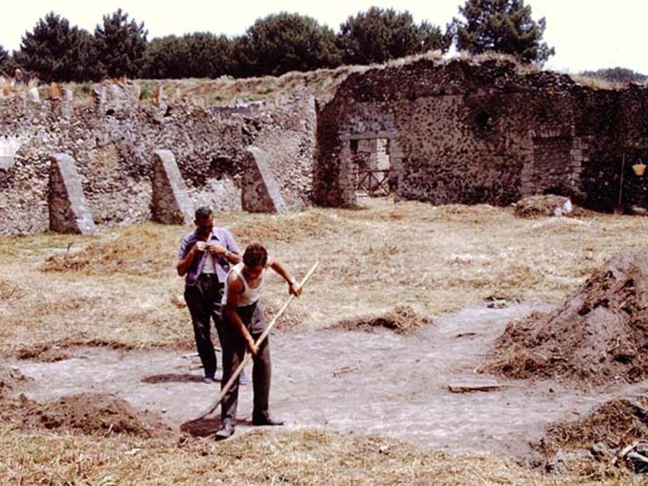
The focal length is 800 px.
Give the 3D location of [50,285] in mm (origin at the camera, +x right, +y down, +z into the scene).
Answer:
(-4037, 631, 11845)

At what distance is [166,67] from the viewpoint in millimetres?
55014

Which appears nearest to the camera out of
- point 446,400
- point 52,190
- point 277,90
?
point 446,400

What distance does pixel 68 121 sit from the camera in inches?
742

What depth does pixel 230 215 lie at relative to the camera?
840 inches

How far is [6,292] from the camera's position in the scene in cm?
1108

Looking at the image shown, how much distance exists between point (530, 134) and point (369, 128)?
17.0ft

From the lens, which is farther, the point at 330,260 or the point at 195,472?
the point at 330,260

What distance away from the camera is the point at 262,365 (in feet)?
20.0

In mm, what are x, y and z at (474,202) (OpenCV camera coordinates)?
(4609, -1245, 24707)

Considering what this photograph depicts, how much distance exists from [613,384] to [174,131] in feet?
54.2

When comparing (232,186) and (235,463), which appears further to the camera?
(232,186)

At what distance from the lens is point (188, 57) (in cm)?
5453

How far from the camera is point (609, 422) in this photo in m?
5.52

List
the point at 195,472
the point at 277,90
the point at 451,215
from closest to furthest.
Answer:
the point at 195,472 → the point at 451,215 → the point at 277,90

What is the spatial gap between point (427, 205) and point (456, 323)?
1502 centimetres

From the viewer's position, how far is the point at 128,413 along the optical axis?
5.99 metres

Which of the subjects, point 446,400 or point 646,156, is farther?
point 646,156

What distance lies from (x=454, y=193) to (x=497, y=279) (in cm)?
1330

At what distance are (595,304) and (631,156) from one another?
16477mm

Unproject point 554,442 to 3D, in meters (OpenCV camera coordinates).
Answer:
(1.55, 1.35, 5.43)

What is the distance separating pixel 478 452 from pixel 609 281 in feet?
11.3

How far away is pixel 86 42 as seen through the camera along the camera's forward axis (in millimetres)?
53320
